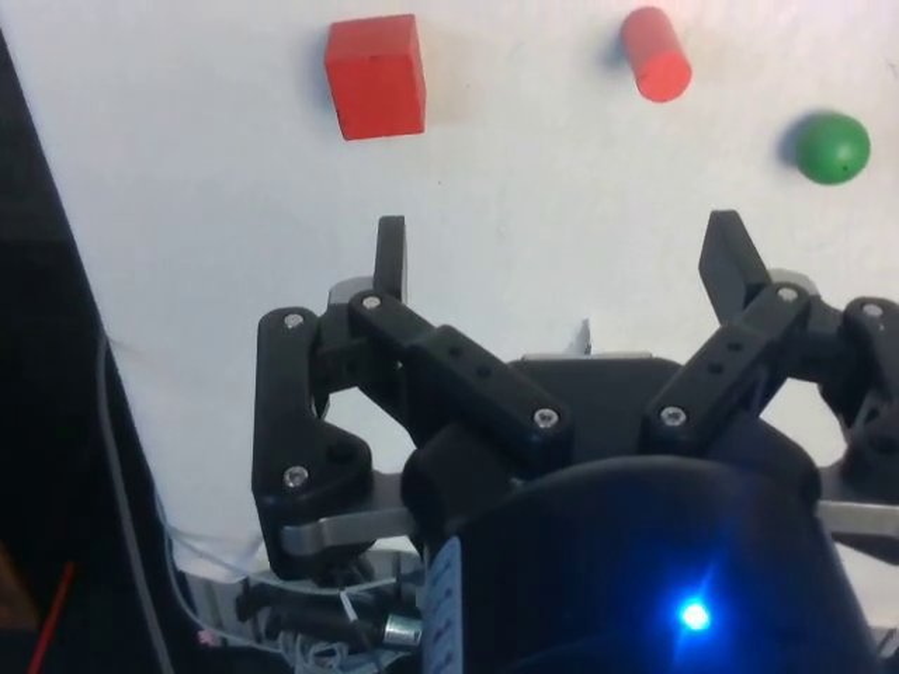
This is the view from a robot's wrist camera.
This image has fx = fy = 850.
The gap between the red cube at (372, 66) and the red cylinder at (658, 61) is 11.4 centimetres.
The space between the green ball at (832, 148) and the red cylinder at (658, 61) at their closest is 10.9 centimetres.
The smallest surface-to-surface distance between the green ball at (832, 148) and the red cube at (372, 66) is 23.3 centimetres.
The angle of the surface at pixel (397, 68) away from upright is 88 deg.
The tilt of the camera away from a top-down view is 41 deg.
